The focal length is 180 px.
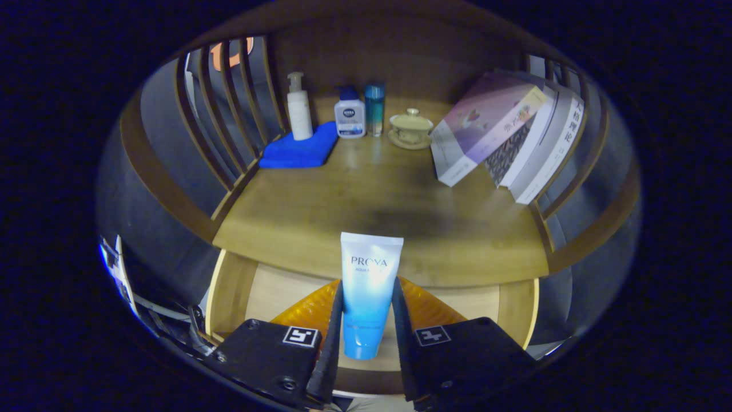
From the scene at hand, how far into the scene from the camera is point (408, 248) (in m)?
0.21

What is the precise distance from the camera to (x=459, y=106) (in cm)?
26.9

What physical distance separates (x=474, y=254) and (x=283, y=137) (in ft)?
1.49

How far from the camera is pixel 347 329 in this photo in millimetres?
113

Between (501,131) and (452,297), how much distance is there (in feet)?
1.02

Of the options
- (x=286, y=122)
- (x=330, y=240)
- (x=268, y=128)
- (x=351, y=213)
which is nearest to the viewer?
(x=330, y=240)

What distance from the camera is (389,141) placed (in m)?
0.36

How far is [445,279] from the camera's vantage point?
0.18 metres

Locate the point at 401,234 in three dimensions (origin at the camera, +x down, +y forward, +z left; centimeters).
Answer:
(3.6, 22.3, -3.8)

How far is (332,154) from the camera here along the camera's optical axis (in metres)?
0.34

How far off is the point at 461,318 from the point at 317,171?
30.2 cm

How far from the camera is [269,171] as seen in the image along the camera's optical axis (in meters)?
0.30

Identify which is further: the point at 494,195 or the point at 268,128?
the point at 268,128

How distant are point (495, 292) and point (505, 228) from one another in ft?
0.52

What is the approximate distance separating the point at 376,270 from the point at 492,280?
0.550 feet

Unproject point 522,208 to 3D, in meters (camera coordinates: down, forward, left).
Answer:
(-0.001, 0.244, -0.269)

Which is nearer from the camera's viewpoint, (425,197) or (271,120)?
(425,197)

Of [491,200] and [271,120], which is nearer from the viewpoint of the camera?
[491,200]

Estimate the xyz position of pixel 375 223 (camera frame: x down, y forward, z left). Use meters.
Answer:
(0.021, 0.234, -0.005)

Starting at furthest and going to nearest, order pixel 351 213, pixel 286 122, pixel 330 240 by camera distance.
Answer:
pixel 286 122, pixel 351 213, pixel 330 240

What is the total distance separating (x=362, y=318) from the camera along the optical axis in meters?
0.11

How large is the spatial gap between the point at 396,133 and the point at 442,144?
88 mm

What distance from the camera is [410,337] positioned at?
61 millimetres
